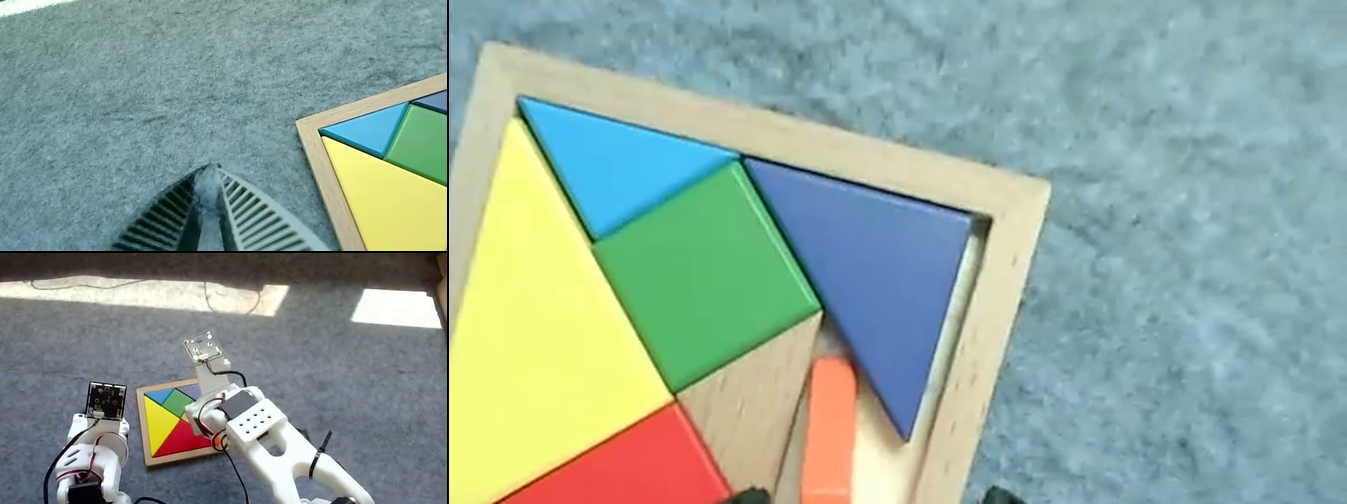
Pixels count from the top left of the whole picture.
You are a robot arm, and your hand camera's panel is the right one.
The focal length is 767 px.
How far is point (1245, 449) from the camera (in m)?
0.157
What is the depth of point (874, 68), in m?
0.162
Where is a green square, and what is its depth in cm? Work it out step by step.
Position in the image: (707, 276)
Opposite edges: (629, 317), (779, 233)
Span in the image = sqrt((779 - 629)^2 + (317 - 233)^2) = 172 px
Actual span ≈ 3.6 cm
Distance from the camera = focal length * actual span / span in the image = 767 * 3.6 / 172 = 16.1 cm
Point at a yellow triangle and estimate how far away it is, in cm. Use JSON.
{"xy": [529, 353], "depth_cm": 16.5}
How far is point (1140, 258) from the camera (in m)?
0.158
